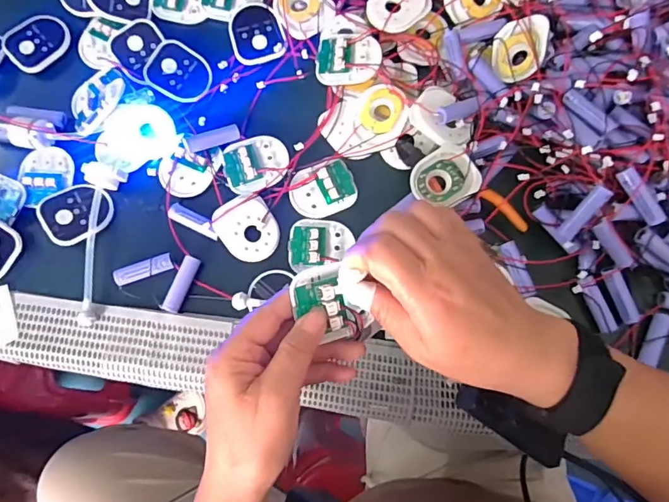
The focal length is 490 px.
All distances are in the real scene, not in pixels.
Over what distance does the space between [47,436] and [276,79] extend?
2.421 ft

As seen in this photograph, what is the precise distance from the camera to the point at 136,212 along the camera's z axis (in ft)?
1.463

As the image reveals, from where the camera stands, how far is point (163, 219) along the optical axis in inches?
17.28

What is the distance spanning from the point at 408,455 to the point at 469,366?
0.958 feet

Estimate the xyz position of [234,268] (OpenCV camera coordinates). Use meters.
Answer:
(-0.087, 0.016, 0.424)

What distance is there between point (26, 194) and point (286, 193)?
230 mm

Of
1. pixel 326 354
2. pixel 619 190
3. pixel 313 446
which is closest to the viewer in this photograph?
pixel 326 354

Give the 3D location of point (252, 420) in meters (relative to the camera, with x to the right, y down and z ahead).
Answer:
(-0.044, 0.090, 0.259)

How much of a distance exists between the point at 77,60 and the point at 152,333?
0.275 m

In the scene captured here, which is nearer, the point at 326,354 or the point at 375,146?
the point at 326,354

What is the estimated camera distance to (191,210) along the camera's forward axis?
43.2 centimetres

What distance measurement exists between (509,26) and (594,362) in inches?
12.46

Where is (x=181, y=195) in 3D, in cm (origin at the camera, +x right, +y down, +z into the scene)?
(-13.8, -5.1, 44.1)

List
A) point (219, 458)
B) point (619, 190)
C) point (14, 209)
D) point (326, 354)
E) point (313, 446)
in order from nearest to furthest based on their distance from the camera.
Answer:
point (219, 458) < point (326, 354) < point (619, 190) < point (14, 209) < point (313, 446)

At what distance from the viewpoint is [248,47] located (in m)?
0.459

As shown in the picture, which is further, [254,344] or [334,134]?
[334,134]

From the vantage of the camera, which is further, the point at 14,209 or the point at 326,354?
the point at 14,209

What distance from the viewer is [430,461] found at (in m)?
0.497

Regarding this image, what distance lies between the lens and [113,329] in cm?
41.7

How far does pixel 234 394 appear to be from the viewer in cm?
26.5

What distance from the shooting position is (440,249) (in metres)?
0.270

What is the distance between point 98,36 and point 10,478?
0.617m

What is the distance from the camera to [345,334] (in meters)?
0.310
